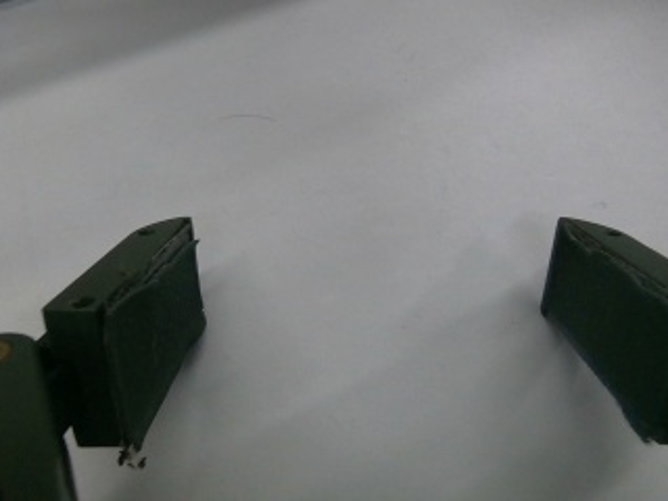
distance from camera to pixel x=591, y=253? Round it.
Approximately 7 cm
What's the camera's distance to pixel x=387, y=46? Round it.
Approximately 14 cm
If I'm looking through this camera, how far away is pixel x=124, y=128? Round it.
Approximately 13 cm
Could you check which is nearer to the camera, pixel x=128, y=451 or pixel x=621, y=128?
Pixel x=128, y=451
